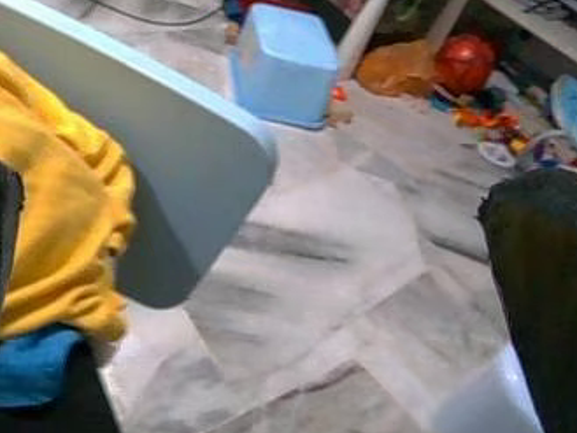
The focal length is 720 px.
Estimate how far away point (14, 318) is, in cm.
32.7
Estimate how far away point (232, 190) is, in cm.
52.2
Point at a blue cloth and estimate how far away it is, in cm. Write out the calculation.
Pixel: (27, 363)
Edge pixels: (11, 407), (46, 326)
Span in the image = √((46 - 11)² + (407 - 326)²) = 88 px
True span ≈ 4.0 cm
Distance = focal length × true span / span in the image = 720 × 4.0 / 88 = 32.7 cm
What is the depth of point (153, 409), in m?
1.030
